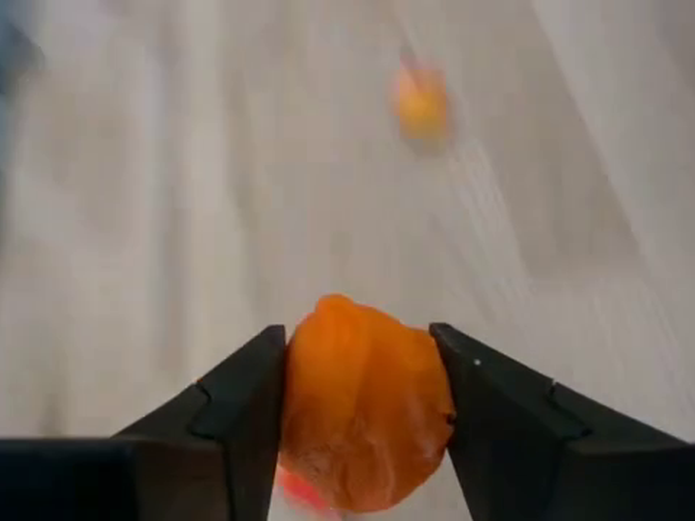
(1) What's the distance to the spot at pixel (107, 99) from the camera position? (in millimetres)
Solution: Somewhere near 366 millimetres.
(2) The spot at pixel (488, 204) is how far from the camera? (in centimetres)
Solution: Maybe 25 centimetres.
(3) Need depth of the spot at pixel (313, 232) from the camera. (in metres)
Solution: Estimated at 0.27 metres.
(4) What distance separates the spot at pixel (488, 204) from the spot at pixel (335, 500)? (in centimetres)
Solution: The distance is about 18 centimetres.
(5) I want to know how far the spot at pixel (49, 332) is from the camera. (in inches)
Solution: 12 inches, roughly.
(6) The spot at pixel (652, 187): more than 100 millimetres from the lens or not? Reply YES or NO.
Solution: YES.
